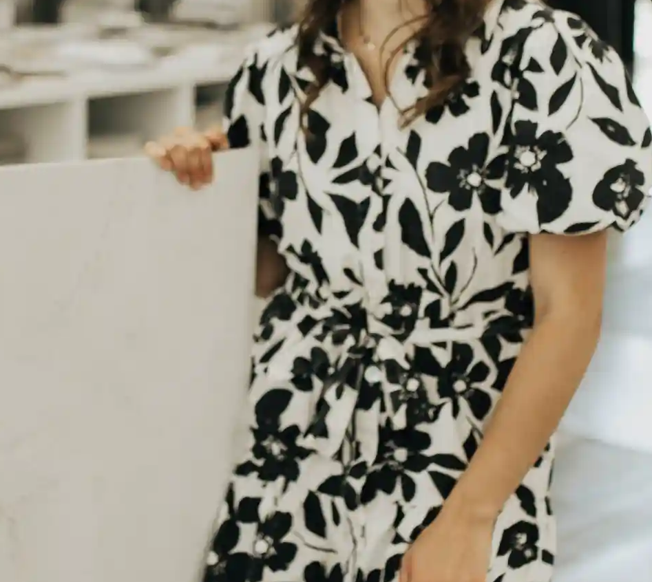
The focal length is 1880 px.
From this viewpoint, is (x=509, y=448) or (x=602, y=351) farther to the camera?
(x=602, y=351)

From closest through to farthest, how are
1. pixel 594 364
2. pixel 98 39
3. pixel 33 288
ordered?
1. pixel 33 288
2. pixel 594 364
3. pixel 98 39

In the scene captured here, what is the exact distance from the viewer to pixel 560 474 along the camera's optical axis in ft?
14.4

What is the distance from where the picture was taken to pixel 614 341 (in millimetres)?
5578

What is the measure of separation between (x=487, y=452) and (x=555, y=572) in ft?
6.74

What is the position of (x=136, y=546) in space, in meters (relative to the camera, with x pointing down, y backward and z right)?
(0.26, -1.94, -0.19)

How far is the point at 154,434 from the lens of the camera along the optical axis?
193 centimetres

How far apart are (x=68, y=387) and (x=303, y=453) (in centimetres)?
25

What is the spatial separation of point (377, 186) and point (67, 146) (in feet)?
11.7

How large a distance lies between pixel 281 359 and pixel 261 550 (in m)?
0.20

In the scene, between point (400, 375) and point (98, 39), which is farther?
point (98, 39)

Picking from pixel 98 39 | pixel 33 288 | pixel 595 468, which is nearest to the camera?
pixel 33 288

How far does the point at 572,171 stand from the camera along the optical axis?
176cm

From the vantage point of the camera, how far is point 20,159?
5.34 m

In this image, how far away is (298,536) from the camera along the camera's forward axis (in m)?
1.91

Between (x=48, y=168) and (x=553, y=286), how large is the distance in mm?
495

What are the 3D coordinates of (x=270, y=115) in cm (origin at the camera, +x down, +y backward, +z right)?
(-18, -195, -6)

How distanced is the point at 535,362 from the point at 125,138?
398 cm

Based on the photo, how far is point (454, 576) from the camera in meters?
1.82

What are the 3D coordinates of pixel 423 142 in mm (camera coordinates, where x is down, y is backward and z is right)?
(-144, -1819, 94)

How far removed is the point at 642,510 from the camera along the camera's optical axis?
416cm

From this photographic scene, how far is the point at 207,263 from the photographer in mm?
1947

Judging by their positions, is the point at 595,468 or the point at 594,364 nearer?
the point at 595,468
